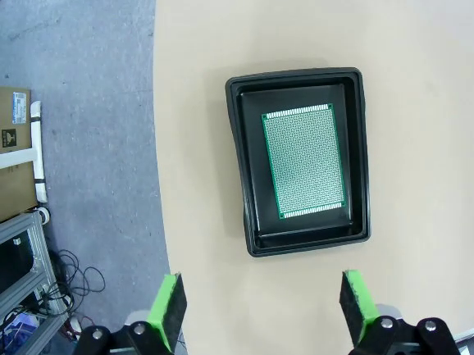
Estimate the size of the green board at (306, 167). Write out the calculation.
Actual size ≈ 11.8 cm
Endpoints: (296, 108), (314, 211)
Size in the image = sqrt((314 - 296)^2 + (211 - 108)^2) = 105 px
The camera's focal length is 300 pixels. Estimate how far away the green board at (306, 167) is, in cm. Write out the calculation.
Distance from the camera = focal length * actual size / size in the image = 300 * 11.8 / 105 = 33.7 cm
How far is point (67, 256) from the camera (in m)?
1.267
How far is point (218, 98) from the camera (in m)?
0.309
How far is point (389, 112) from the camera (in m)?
0.320
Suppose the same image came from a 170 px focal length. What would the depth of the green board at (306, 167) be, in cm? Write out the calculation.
Distance from the camera = focal length * actual size / size in the image = 170 * 11.8 / 105 = 19.1 cm
